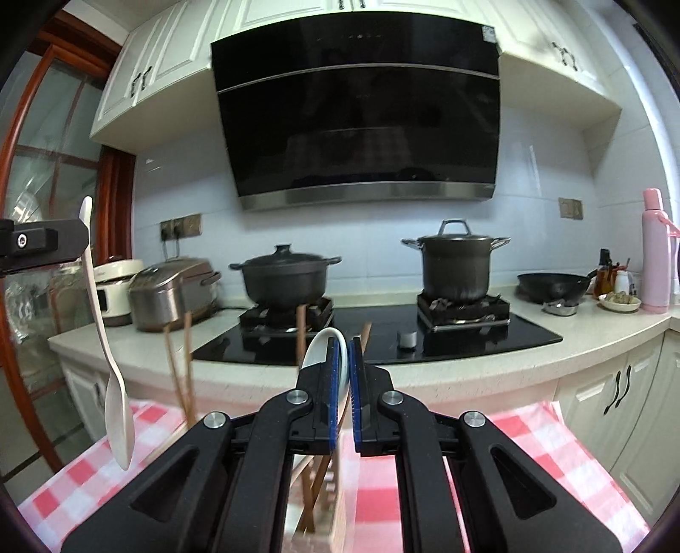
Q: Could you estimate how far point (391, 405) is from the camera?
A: roughly 3.0 inches
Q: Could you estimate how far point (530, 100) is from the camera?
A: roughly 27.6 inches
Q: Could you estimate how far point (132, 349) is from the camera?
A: roughly 20.2 inches
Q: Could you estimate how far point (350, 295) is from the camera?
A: roughly 37.6 inches
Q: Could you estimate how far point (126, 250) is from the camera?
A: roughly 39.4 inches
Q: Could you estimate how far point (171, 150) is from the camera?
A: roughly 37.9 inches
